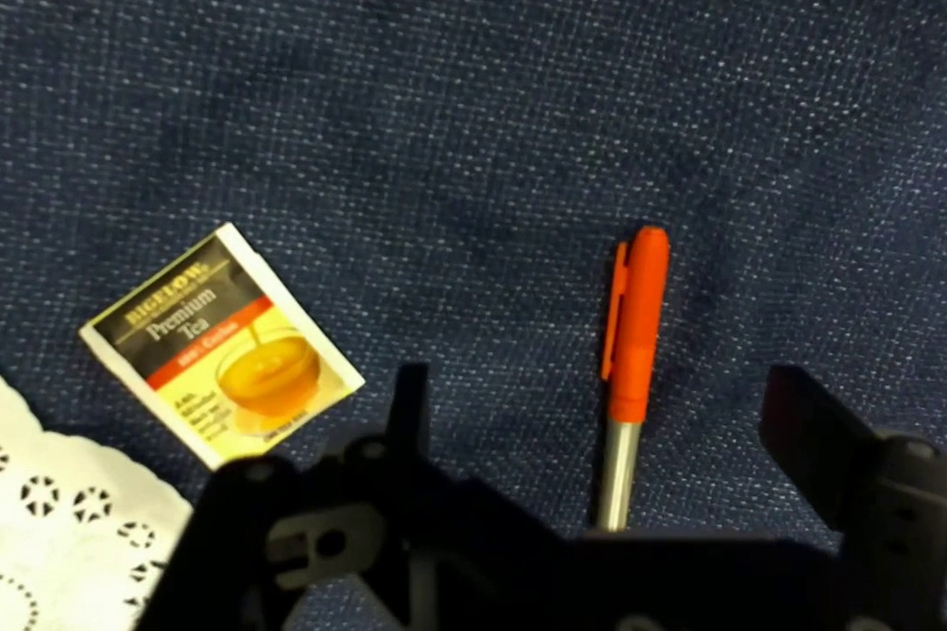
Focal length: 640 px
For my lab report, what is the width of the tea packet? 5.6 cm.
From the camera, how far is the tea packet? 19.3 cm.
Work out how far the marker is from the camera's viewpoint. 20.3 cm.
